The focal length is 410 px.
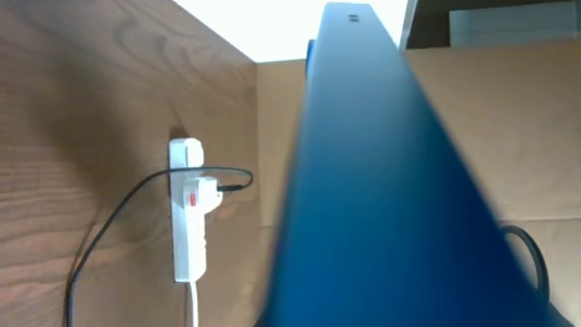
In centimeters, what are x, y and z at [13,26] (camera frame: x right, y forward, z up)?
(-22.8, 35.6, 11.4)

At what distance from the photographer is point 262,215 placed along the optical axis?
3.415 feet

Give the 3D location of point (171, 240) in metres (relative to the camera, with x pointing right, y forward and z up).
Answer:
(-0.166, 0.600, -0.108)

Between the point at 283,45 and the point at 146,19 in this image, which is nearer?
the point at 146,19

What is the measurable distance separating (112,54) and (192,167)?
0.188m

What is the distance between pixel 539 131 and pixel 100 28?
85.4cm

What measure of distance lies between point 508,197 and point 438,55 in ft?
1.189

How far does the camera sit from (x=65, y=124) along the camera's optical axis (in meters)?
0.410

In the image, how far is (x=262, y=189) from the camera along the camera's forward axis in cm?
104.0

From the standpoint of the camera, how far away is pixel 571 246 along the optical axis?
83.9 centimetres

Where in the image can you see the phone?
[395,209]

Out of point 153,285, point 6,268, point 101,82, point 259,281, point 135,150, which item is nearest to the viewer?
point 6,268

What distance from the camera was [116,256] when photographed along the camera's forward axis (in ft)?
1.581

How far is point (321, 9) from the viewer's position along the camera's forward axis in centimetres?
66.7

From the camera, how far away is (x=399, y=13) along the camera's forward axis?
2.274 feet

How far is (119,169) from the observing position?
19.29 inches

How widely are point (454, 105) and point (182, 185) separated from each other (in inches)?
24.78

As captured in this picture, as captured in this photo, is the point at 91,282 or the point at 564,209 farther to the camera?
the point at 564,209
